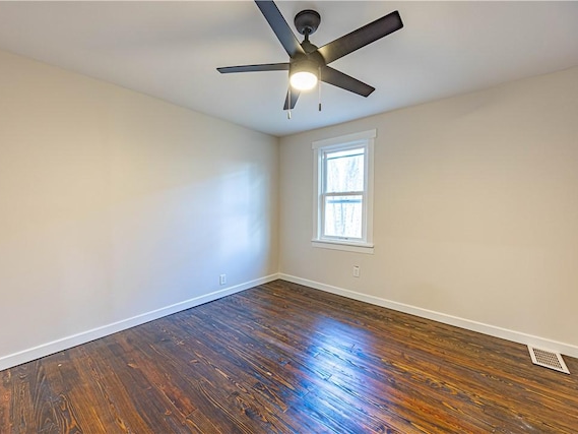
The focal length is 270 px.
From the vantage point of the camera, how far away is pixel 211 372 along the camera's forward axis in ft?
6.60

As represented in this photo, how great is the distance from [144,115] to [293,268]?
9.56ft

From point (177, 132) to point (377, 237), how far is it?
270 centimetres

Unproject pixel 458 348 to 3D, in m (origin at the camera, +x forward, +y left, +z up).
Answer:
(2.45, -1.48, -1.15)

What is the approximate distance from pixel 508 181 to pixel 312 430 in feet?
8.71

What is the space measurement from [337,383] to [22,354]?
245 cm

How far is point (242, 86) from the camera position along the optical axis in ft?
8.39

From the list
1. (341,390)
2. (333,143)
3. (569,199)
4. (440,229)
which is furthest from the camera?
(333,143)

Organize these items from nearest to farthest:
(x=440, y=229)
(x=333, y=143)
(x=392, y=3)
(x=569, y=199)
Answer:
1. (x=392, y=3)
2. (x=569, y=199)
3. (x=440, y=229)
4. (x=333, y=143)

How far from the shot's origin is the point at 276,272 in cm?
449

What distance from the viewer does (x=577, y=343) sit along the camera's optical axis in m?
2.33

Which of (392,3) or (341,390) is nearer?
(392,3)

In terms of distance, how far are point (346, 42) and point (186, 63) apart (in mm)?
1347

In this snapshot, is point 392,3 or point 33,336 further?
point 33,336

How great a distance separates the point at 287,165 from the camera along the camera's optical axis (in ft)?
14.2

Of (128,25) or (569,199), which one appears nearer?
(128,25)

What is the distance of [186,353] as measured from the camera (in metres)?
2.26

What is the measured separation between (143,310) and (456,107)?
3862 mm

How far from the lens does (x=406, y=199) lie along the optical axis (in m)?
3.21

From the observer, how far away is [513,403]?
5.87 ft

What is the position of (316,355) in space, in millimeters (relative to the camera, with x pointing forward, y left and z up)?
(2278, -223, -1157)

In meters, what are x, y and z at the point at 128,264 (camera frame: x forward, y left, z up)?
(2.67, 1.63, -0.48)

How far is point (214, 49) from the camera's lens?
1.96 m
